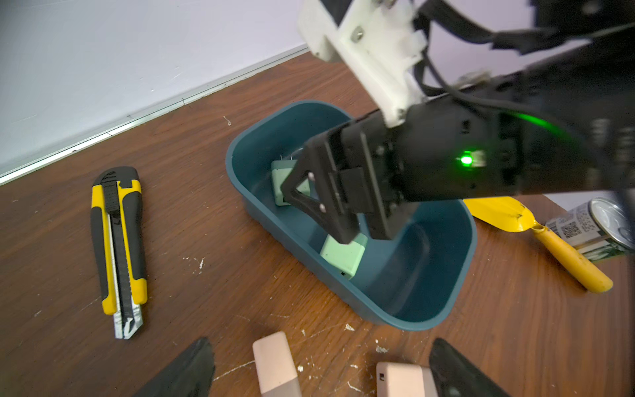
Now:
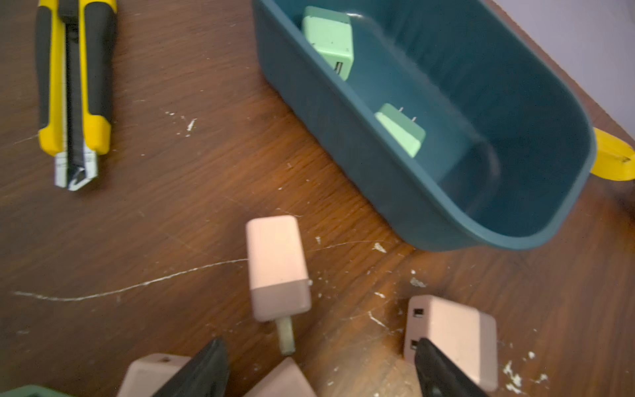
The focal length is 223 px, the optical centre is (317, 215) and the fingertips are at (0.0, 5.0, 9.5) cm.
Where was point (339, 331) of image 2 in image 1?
out of view
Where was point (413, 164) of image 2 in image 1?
[351, 287]
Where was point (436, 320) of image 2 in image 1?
[391, 382]
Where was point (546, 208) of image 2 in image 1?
[449, 287]
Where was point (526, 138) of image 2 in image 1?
[438, 222]
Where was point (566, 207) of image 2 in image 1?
[457, 287]
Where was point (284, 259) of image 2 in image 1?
[280, 367]
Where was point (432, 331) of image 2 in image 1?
[390, 391]
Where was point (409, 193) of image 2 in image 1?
[355, 298]
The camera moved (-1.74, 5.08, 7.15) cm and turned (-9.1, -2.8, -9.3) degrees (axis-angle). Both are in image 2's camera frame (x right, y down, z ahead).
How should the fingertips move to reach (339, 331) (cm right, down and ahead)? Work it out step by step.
Match in image 1: out of view, so can't triangulate
Depth by eye ≈ 14.0 cm
Right of the camera ≈ 1.3 cm
Down from the camera ≈ 6.8 cm
From the fingertips = (right, down, depth) − fingertips = (1.3, 6.8, 14.0) − (0.0, 5.0, 9.5) = (1.3, 1.8, 4.5) cm
Between the fingers? no
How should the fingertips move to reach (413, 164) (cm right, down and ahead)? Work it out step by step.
Match in image 1: (351, 287)
Lens distortion: small, but non-square pixels can throw off triangulation
Depth by eye ≈ 11.0 cm
Right of the camera = (x − centre x) × depth ÷ focal length = (413 − 317) × 11.0 ÷ 223 = 4.7 cm
Down from the camera = (y − centre y) × depth ÷ focal length = (164 − 215) × 11.0 ÷ 223 = -2.5 cm
From the fingertips = (right, down, depth) − fingertips = (4.7, -2.5, 11.0) − (0.0, 5.0, 9.5) = (4.7, -7.5, 1.5) cm
Between the fingers? no
